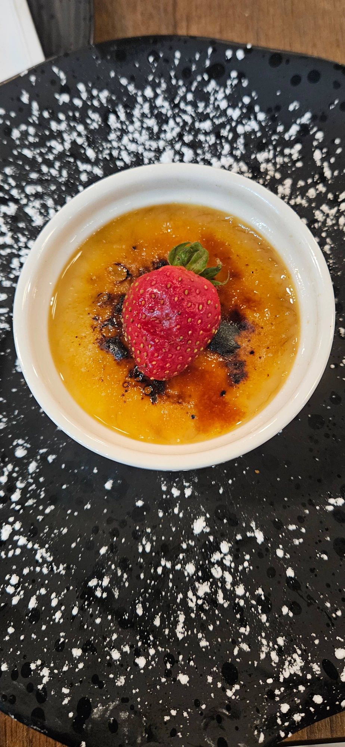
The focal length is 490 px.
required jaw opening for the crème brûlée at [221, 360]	76 mm
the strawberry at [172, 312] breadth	27 mm
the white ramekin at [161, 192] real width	97 mm
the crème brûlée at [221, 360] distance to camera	156 mm
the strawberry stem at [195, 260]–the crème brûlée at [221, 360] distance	34 mm
